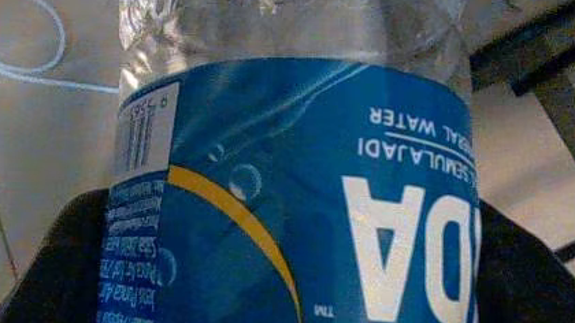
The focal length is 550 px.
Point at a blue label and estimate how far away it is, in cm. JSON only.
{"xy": [297, 195], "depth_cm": 6.0}
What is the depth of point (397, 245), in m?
0.061
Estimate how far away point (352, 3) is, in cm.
7.1
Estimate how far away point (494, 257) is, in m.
0.068
